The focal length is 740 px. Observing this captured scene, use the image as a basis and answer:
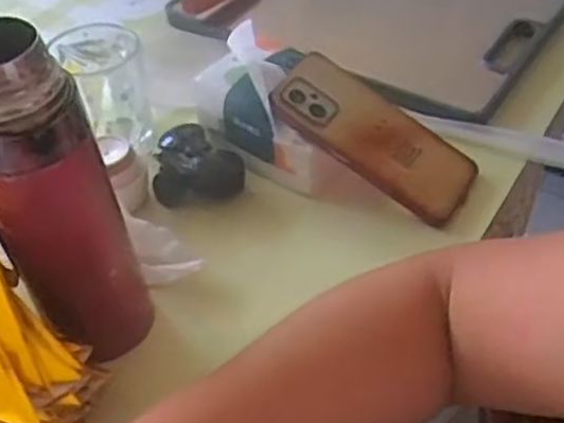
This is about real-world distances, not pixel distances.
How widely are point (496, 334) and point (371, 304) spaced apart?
6.9 cm

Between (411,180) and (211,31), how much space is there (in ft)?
0.988

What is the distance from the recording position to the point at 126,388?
0.460m

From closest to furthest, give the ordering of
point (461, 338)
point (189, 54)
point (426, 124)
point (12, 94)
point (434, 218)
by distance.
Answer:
point (12, 94) < point (461, 338) < point (434, 218) < point (426, 124) < point (189, 54)

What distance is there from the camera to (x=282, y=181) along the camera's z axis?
58.5cm

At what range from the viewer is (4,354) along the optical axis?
1.247 ft

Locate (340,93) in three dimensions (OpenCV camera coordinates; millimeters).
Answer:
(46, -92, 573)

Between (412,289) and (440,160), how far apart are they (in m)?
0.194

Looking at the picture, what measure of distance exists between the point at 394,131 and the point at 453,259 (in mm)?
176

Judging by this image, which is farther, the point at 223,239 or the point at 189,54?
the point at 189,54

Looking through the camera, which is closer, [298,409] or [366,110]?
[298,409]

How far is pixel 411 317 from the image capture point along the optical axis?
39.4 cm

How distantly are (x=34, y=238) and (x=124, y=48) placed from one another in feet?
0.852

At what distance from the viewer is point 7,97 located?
0.354 meters

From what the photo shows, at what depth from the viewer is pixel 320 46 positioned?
2.837 ft

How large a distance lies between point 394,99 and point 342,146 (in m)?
0.105

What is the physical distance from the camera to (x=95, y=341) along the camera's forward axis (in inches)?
18.09

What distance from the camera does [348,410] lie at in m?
0.381

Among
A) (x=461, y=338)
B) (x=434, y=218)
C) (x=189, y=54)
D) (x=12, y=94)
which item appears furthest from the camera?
(x=189, y=54)

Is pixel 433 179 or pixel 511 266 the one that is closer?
pixel 511 266

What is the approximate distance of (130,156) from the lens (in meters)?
0.563

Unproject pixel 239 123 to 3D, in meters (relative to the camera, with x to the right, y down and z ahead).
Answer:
(-0.033, -0.068, 0.570)

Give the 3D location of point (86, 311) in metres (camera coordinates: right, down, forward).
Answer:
(-0.117, 0.060, 0.448)
